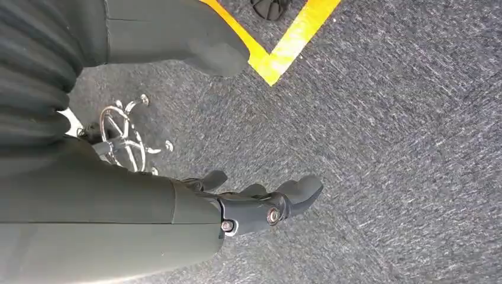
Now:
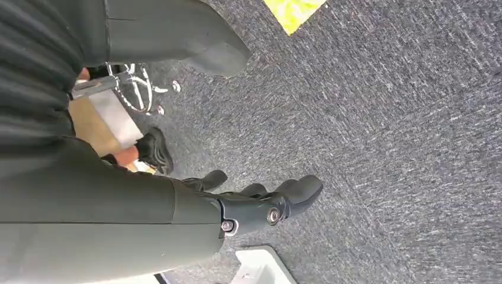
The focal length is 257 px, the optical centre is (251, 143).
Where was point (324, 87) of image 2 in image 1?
[311, 129]
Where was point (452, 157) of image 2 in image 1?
[448, 182]
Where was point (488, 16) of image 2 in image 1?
[443, 50]
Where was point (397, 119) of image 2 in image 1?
[386, 151]
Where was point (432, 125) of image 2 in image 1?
[420, 153]
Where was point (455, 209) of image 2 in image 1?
[466, 238]
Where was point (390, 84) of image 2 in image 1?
[372, 119]
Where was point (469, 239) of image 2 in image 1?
[491, 271]
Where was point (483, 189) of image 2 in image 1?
[488, 211]
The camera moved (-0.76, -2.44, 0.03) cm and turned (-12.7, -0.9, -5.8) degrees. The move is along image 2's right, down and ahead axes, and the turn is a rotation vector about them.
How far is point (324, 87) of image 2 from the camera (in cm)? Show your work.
Same point in image 1: (311, 129)
Lens distortion: small
Without the rotation = (311, 129) rotated by (12.7, 0.9, 5.8) degrees = (322, 77)
Shift in y = 77 - 87 = -10 px
Pixels from centre = 77 - 143 = -66 px
Depth = (focal length × move down - pixels from centre × move ahead) / shift = (257 × (-2.44) - (-66) × 0.03) / (-10) = (-627.08 - (-1.98)) / (-10) = -625.1 / (-10) = 62.5 cm
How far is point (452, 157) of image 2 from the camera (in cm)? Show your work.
Same point in image 1: (448, 182)
Lens distortion: small
Without the rotation = (448, 182) rotated by (12.7, 0.9, 5.8) degrees = (449, 145)
Shift in y = 145 - 157 = -12 px
Pixels from centre = 145 - 143 = 2 px
Depth = (focal length × move down - pixels from centre × move ahead) / shift = (257 × (-2.44) - 2 × 0.03) / (-12) = (-627.08 - 0.06) / (-12) = -627.14 / (-12) = 52.3 cm
